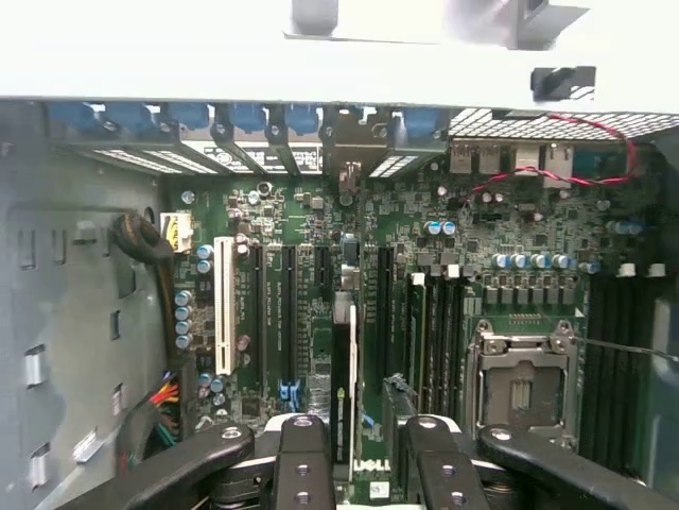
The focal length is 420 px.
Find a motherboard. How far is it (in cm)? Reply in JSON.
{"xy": [321, 324], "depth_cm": 27.4}
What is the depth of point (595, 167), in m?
0.269
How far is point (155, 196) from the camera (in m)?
0.255
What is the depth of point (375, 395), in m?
0.277
